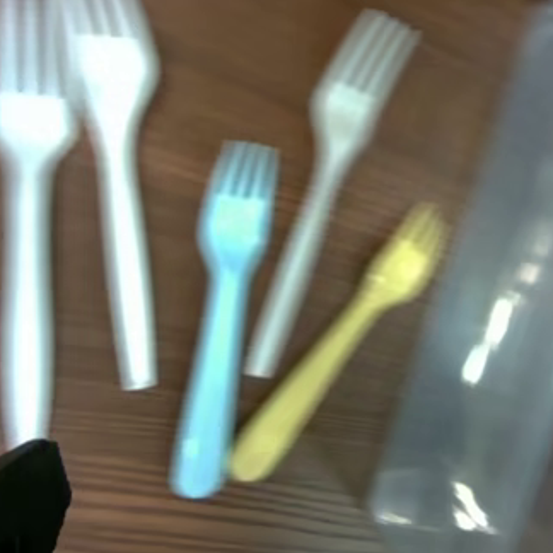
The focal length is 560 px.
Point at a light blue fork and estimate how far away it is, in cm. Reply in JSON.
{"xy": [236, 212], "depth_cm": 23.4}
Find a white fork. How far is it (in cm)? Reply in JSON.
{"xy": [28, 123], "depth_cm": 20.1}
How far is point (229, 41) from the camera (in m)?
0.227
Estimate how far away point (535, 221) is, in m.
0.306
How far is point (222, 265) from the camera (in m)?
0.235
